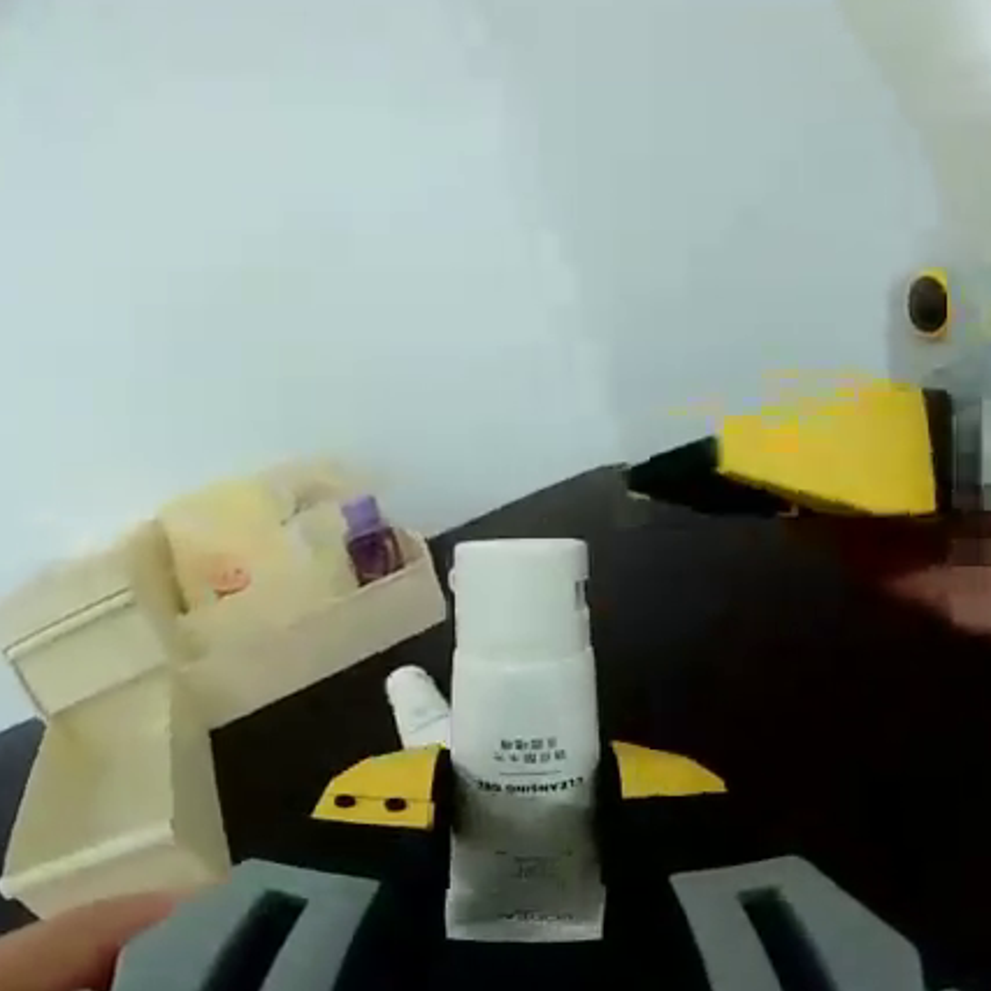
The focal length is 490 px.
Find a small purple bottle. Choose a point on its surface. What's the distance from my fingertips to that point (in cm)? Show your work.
Where the fingertips would meet: pixel (501, 717), depth ≈ 12.4 cm
Small purple bottle: pixel (374, 551), depth ≈ 36.9 cm
Forward = object depth - fingertip depth = 36.9 - 12.4 = 24.5 cm
Right of the fingertips ≈ -10.2 cm
Down from the fingertips ≈ -3.3 cm
Total distance = √(forward² + right² + down²) = √(24.5² + (-10.2)² + (-3.3)²) = 26.7 cm
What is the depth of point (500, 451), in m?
0.64
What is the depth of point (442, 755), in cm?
10.1
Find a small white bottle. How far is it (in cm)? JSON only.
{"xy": [525, 722], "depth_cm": 9.2}
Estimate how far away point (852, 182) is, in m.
0.28
